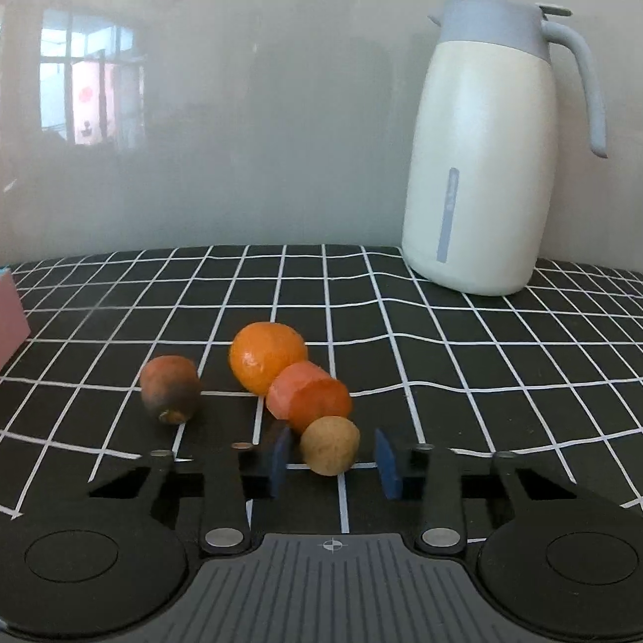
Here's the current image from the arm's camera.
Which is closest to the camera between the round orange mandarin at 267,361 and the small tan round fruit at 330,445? the small tan round fruit
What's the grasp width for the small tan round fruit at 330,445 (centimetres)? 2.3 centimeters
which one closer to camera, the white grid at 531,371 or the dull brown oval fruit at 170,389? the dull brown oval fruit
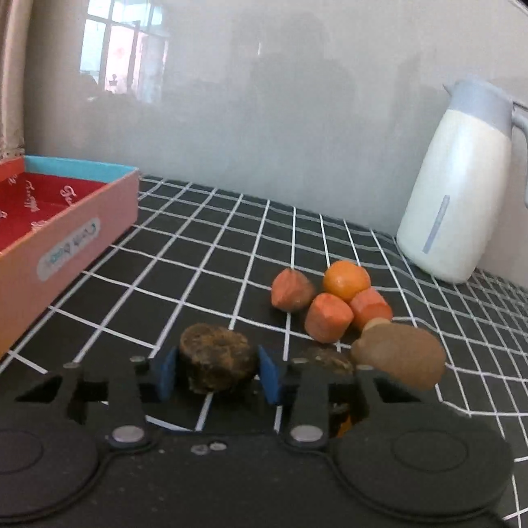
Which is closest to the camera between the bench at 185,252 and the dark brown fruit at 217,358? the dark brown fruit
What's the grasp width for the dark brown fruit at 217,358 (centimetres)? 3.2 centimeters
